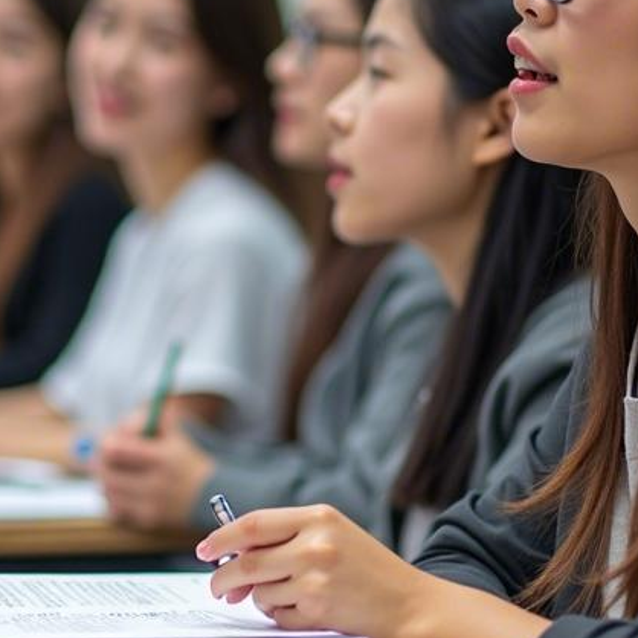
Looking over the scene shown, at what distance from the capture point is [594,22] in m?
1.51

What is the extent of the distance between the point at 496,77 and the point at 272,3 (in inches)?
48.3

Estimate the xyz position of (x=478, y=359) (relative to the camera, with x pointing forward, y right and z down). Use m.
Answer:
(2.04, 0.14, 0.04)

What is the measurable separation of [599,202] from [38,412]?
1.97m

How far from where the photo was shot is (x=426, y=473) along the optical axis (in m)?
2.02

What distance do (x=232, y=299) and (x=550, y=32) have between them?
1582 mm

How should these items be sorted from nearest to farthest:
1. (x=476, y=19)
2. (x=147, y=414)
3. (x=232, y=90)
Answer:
(x=476, y=19)
(x=147, y=414)
(x=232, y=90)

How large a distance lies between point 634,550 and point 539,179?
740 mm

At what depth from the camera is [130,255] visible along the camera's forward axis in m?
3.38

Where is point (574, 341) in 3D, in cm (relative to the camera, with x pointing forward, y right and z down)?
(181, 21, 2)

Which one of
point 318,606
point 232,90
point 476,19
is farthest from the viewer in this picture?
point 232,90

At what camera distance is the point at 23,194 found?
12.8ft

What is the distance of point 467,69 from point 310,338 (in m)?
0.63

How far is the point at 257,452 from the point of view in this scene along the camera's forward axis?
2.64 m

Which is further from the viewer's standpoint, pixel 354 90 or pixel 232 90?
pixel 232 90

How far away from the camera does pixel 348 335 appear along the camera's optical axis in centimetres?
259

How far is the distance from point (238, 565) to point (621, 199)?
40 centimetres

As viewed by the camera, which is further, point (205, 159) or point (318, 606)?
point (205, 159)

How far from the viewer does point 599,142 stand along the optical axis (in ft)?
5.00

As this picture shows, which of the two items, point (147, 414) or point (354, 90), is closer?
point (354, 90)

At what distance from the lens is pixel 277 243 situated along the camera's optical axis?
3.16 m

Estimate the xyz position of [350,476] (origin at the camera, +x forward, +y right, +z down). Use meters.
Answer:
(2.28, 0.03, 0.16)

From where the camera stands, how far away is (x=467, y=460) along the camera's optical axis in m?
2.00
